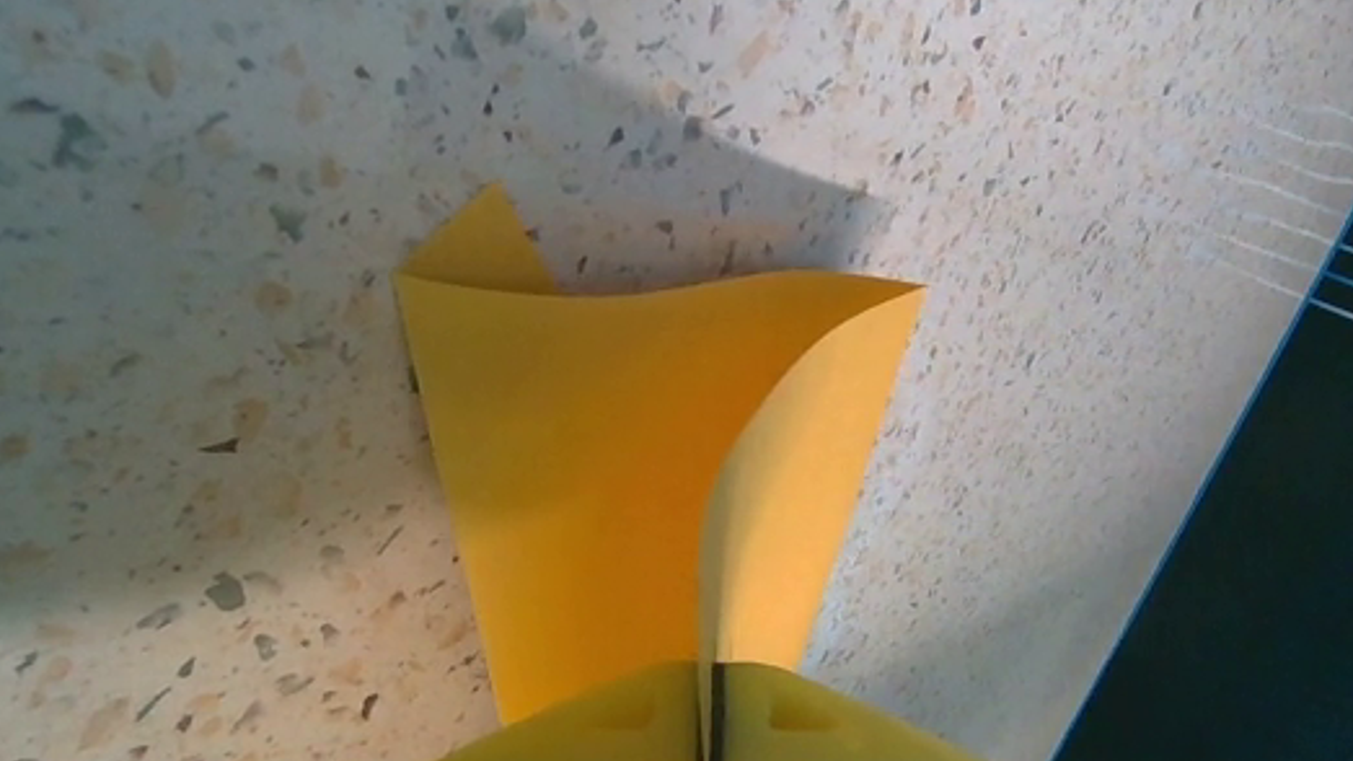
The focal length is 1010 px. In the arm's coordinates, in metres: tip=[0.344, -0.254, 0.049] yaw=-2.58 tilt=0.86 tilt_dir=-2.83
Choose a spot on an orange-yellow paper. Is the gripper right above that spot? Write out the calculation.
Orange-yellow paper: at (650, 454)
Spot straight below the gripper: (484, 534)
Error right in the image ≈ 0.019 m
Error up in the image ≈ 0.004 m
Image right, in the arm's axes = (cos(yaw), sin(yaw)) = (cos(-2.58), sin(-2.58)) = (-0.846, -0.533)
Image up, in the arm's axes = (-sin(yaw), cos(yaw)) = (0.533, -0.846)
Move = error right × image right + error up × image up = 0.019 × (-0.846, -0.533) + 0.004 × (0.533, -0.846) = (-0.014, -0.014) m
Target = tip + move = (0.344, -0.254) + (-0.014, -0.014) = (0.330, -0.268) m
Distance to move = √((-0.014)² + (-0.014)²) = 0.01980 m
Lined up (within 0.02 m)? 0.01980 < 0.02, so yes
